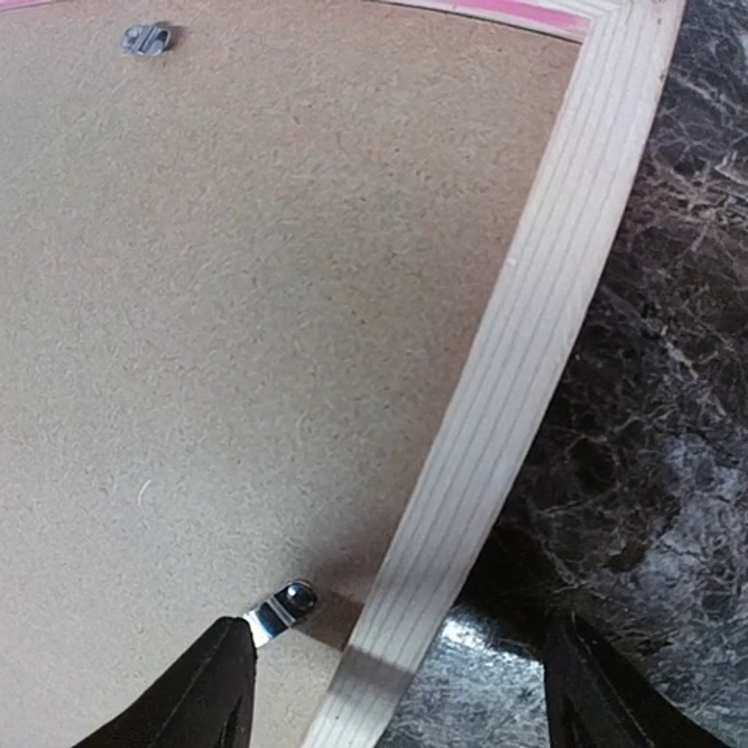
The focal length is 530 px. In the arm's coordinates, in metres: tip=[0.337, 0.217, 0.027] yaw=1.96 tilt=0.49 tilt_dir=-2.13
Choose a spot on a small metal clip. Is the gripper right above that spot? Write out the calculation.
Small metal clip: at (148, 39)
Where the gripper would land: (410, 630)
Error right in the image: about -0.073 m
Error up in the image: about 0.143 m
Image right, in the arm's axes = (cos(yaw), sin(yaw)) = (cos(1.96), sin(1.96)) = (-0.379, 0.925)
Image up, in the arm's axes = (-sin(yaw), cos(yaw)) = (-0.925, -0.379)
Move = error right * image right + error up * image up = -0.073 * (-0.379, 0.925) + 0.143 * (-0.925, -0.379) = (-0.105, -0.122) m
Target = tip + move = (0.337, 0.217) + (-0.105, -0.122) = (0.232, 0.095) m
Distance to move = sqrt((-0.105)^2 + (-0.122)^2) = 0.161 m
Lined up (within 0.02 m)? 0.161 >= 0.02, so no
